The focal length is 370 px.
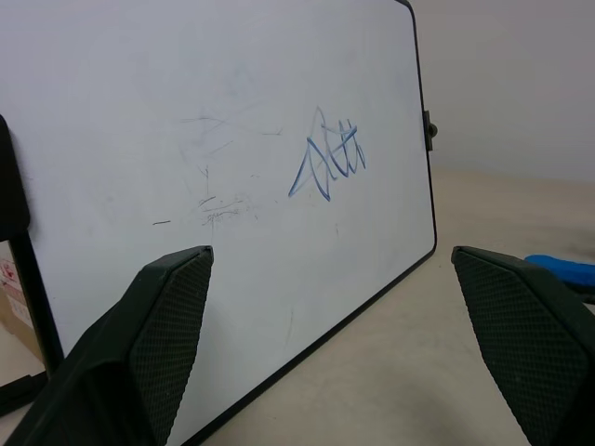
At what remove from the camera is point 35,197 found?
10.0 cm

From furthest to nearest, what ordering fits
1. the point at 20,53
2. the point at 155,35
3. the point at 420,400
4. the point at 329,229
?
the point at 329,229 > the point at 420,400 > the point at 155,35 > the point at 20,53

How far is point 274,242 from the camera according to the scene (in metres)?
0.170

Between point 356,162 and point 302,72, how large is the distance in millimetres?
64

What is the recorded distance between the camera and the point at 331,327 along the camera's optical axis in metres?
0.202

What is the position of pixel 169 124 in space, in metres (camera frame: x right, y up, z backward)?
(-0.045, 0.036, -0.130)

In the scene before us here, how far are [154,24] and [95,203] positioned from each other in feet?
0.217

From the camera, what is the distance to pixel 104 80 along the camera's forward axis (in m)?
0.113

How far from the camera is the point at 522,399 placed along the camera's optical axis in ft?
0.244

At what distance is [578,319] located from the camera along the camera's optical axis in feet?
0.209

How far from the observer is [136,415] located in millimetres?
61

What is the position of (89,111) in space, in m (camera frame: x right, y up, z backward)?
(-0.063, 0.035, -0.110)

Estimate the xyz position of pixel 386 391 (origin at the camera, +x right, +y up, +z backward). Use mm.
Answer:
(40, -75, -164)

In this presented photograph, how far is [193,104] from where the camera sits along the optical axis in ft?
0.451

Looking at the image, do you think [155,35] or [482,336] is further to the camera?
[155,35]

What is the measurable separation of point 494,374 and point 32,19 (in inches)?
5.95

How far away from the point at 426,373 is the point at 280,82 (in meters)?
0.156

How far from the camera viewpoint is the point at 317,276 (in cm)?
19.3

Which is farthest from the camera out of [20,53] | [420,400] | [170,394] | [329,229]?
[329,229]

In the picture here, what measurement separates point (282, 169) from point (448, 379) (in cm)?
12.6

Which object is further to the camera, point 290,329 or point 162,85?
point 290,329

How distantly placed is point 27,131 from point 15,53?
2.1 cm
